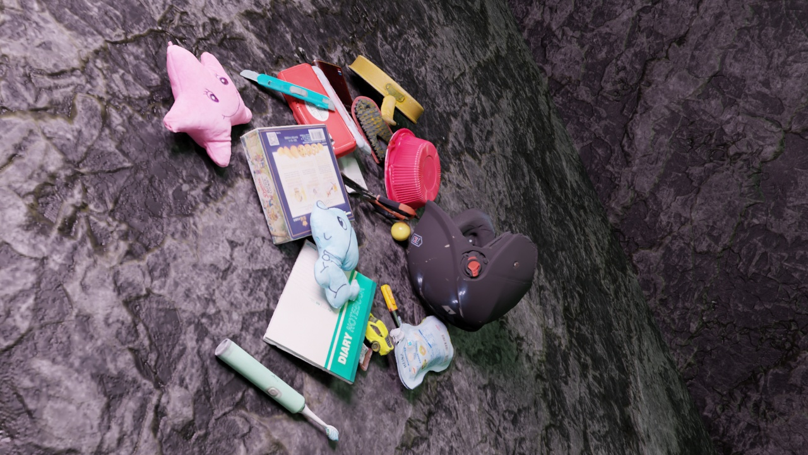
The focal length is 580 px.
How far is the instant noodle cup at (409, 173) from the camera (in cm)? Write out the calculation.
Edge pixels: (412, 132), (412, 208)
Actual size parallel to the image plane ~ 16.3 cm
Size in the image = 208 - 132 = 76 px
Distance = focal length * actual size / size in the image = 580 * 16.3 / 76 = 124.4 cm
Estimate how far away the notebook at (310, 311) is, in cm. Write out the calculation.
Edge pixels: (354, 270), (310, 364)
Actual size parallel to the image plane ~ 16.3 cm
Size in the image = sqrt((354 - 310)**2 + (364 - 270)**2) = 104 px
Distance = focal length * actual size / size in the image = 580 * 16.3 / 104 = 90.9 cm
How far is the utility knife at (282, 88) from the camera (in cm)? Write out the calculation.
Edge pixels: (241, 71), (335, 107)
Actual size parallel to the image plane ~ 18.2 cm
Size in the image = sqrt((335 - 241)**2 + (107 - 71)**2) = 101 px
Distance = focal length * actual size / size in the image = 580 * 18.2 / 101 = 104.5 cm
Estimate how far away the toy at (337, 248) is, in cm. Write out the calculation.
Edge pixels: (331, 207), (339, 308)
Actual size parallel to the image plane ~ 16.3 cm
Size in the image = sqrt((339 - 331)**2 + (308 - 207)**2) = 101 px
Distance = focal length * actual size / size in the image = 580 * 16.3 / 101 = 93.6 cm
